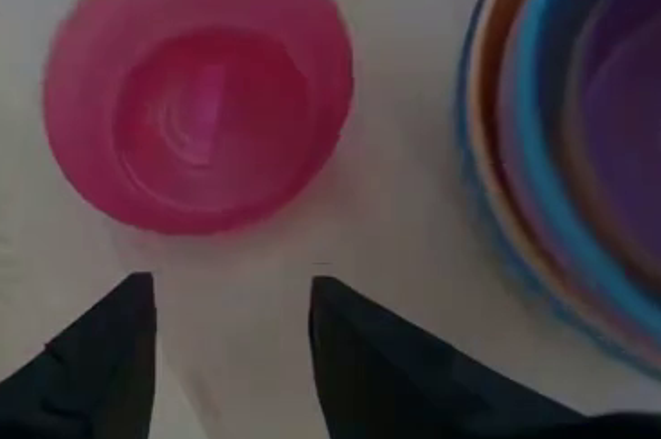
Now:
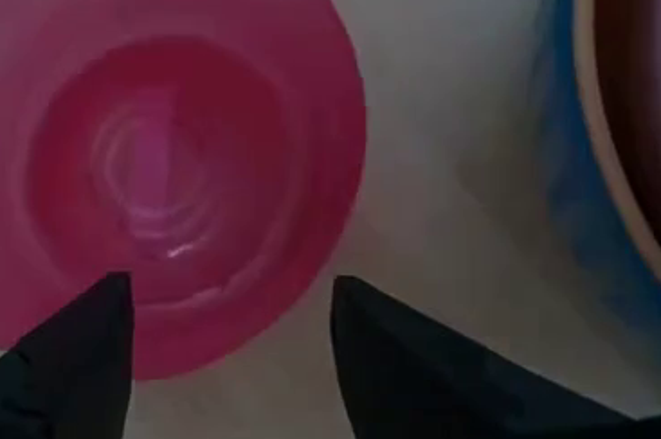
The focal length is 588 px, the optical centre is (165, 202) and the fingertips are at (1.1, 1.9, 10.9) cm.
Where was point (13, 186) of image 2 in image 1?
[106, 126]
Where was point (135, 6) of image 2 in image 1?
[208, 3]
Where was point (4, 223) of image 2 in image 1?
[99, 145]
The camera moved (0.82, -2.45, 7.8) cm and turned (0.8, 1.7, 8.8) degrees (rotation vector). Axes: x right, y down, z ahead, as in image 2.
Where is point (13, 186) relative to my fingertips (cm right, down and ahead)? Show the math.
Same point in image 1: (106, 126)
Lens distortion: small
Corrected for the turn = (106, 126) rotated by (-0.8, -1.7, -8.8) degrees = (78, 145)
Parallax in x = 78 - 13 = 65 px
Pixels from centre = 78 - 165 = -87 px
Depth = (focal length * move right - pixels from centre * move ahead) / parallax = (588 * 0.82 - (-87) * 7.8) / 65 = (482.16 - (-678.6)) / 65 = 1160.76 / 65 = 17.9 cm
Right of the camera = (x - centre x) * depth / focal length = (13 - 165) * 17.9 / 588 = -4.6 cm
Down from the camera = (y - centre y) * depth / focal length = (186 - 202) * 17.9 / 588 = -0.5 cm
Offset = (right, down, depth) - fingertips = (-4.6, -0.5, 17.9) - (1.1, 1.9, 10.9) = (-5.7, -2.4, 7.0) cm
Is that point where the fingertips would close? no
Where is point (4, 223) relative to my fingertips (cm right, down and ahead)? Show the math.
Same point in image 1: (99, 145)
Lens distortion: small
Corrected for the turn = (99, 145) rotated by (-0.8, -1.7, -8.8) degrees = (74, 165)
Parallax in x = 74 - 4 = 70 px
Pixels from centre = 74 - 165 = -91 px
Depth = (focal length * move right - pixels from centre * move ahead) / parallax = (588 * 0.82 - (-91) * 7.8) / 70 = (482.16 - (-709.8)) / 70 = 1191.96 / 70 = 17.0 cm
Right of the camera = (x - centre x) * depth / focal length = (4 - 165) * 17.0 / 588 = -4.7 cm
Down from the camera = (y - centre y) * depth / focal length = (223 - 202) * 17.0 / 588 = 0.6 cm
Offset = (right, down, depth) - fingertips = (-4.7, 0.6, 17.0) - (1.1, 1.9, 10.9) = (-5.8, -1.3, 6.1) cm
Is that point where the fingertips would close? no
